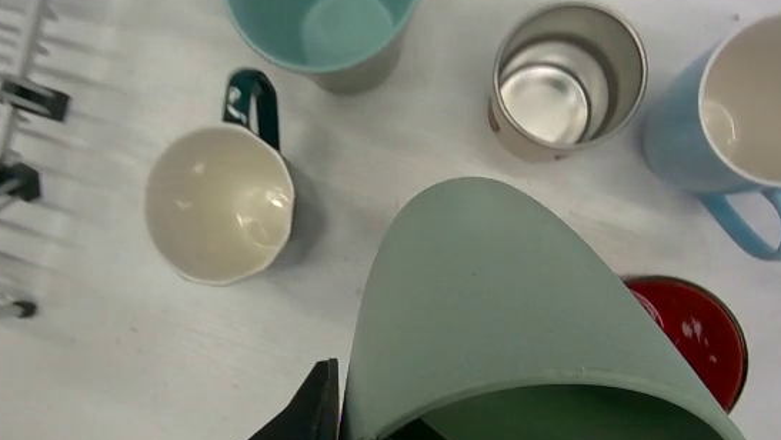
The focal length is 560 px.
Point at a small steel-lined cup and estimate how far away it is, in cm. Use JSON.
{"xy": [570, 65], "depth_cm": 35.5}
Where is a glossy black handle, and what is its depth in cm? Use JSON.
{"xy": [247, 85], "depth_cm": 29.9}
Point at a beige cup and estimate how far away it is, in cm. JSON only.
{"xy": [219, 199], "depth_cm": 35.9}
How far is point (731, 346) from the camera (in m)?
0.286
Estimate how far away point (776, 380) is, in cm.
36.2
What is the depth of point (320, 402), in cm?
9.9
